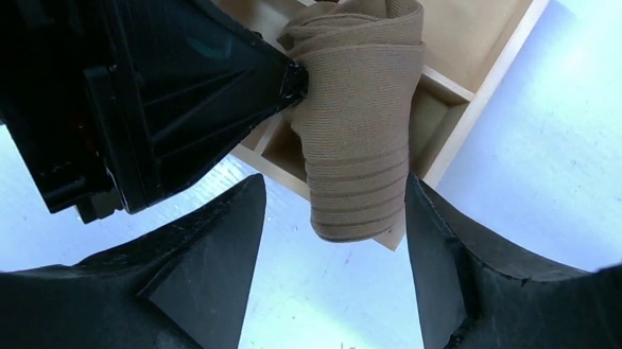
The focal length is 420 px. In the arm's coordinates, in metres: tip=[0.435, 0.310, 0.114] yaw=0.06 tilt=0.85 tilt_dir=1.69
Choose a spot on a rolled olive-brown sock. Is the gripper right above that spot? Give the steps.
Rolled olive-brown sock: pixel (361, 116)
Where the gripper would land: (339, 179)
Offset right in the image ~ 0.009 m
Offset up in the image ~ 0.026 m
Image right, in the arm's axes = (cos(yaw), sin(yaw)) = (cos(0.06), sin(0.06)) = (0.998, 0.060)
Image up, in the arm's axes = (-sin(yaw), cos(yaw)) = (-0.060, 0.998)
Move = offset right * image right + offset up * image up = 0.009 * (0.998, 0.060) + 0.026 * (-0.060, 0.998) = (0.007, 0.026) m
New position = tip + move = (0.435, 0.310) + (0.007, 0.026) = (0.442, 0.336) m
Distance to move = sqrt(0.007**2 + 0.026**2) = 0.027 m
Lined up (within 0.02 m)? 0.027 >= 0.02, so no
